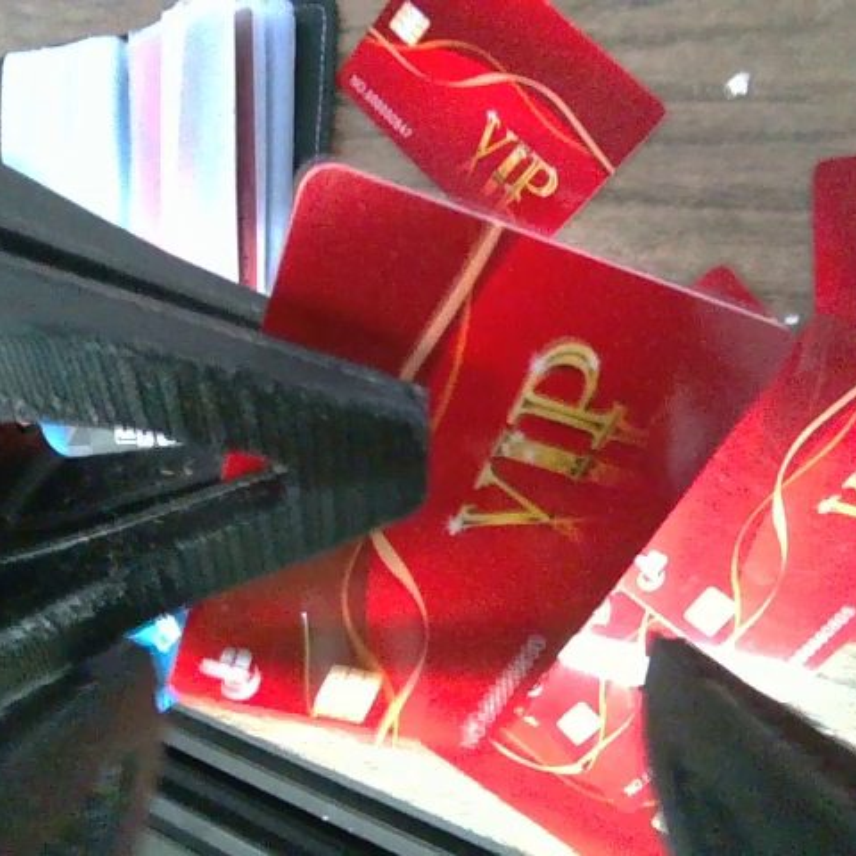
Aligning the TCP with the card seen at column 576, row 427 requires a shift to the right.
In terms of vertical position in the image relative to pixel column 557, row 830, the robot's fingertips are further up.
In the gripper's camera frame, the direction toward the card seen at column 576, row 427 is up.
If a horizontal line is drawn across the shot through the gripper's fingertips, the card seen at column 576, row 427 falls above it.
